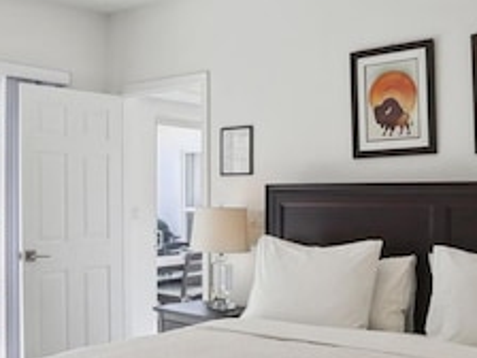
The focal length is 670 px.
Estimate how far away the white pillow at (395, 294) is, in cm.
315.6
